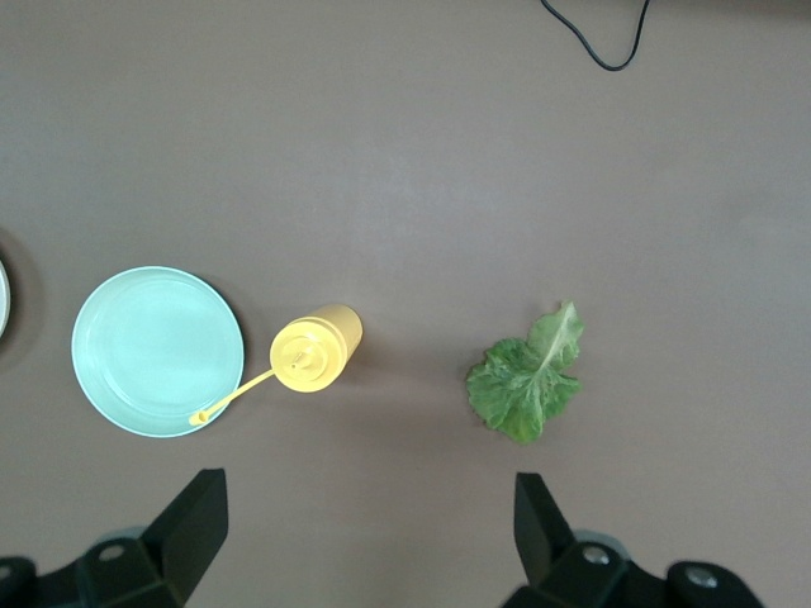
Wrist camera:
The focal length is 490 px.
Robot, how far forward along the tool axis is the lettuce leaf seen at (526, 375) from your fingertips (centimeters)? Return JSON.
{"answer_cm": 39.3}
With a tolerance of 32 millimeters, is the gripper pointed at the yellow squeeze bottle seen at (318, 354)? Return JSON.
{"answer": false}
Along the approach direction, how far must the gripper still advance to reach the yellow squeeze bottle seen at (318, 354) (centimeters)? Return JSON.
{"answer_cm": 24.2}
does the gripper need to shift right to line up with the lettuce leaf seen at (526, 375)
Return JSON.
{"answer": true}
